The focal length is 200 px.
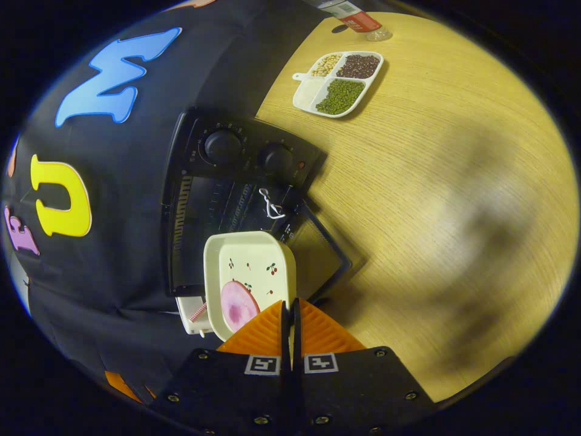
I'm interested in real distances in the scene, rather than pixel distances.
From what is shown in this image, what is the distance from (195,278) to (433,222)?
0.357m

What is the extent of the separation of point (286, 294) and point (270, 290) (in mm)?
40

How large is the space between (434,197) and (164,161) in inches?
21.65

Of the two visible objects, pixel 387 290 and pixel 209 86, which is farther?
pixel 209 86

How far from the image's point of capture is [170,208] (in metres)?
0.192

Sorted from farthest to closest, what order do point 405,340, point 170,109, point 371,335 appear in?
point 170,109
point 371,335
point 405,340

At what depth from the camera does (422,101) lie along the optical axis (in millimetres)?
138

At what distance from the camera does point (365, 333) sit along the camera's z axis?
18.6 centimetres

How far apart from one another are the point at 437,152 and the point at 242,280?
254 mm

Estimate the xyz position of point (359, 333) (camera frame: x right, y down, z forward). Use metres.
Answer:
(0.088, 0.163, 0.193)

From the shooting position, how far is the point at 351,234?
0.221 m

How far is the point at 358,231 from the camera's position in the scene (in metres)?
0.214

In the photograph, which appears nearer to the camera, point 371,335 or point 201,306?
point 371,335

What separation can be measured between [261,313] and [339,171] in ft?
0.666

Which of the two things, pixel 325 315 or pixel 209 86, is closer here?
pixel 325 315

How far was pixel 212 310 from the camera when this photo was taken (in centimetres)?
21.8

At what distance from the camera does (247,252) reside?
19.7 centimetres

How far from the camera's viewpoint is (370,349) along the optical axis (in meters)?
0.062

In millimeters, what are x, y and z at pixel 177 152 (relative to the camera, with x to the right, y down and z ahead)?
(-107, -72, 153)

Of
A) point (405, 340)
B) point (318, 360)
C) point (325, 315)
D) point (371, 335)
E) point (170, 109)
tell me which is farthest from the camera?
point (170, 109)

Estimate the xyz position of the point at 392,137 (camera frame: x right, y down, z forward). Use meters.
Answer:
(0.112, -0.101, 0.177)

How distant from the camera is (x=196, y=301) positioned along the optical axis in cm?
38.5

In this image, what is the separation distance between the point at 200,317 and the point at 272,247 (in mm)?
364
